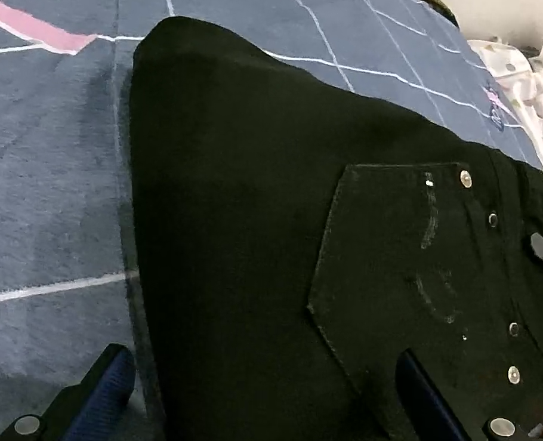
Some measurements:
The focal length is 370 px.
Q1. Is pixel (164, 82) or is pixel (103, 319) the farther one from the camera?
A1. pixel (164, 82)

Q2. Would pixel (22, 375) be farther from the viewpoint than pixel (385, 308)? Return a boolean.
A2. False

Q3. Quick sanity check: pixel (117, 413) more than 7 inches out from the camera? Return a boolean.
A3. False

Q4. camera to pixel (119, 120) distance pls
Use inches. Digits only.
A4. 5.8

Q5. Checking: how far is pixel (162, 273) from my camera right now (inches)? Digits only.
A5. 4.5

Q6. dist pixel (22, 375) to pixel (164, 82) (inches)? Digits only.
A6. 4.7

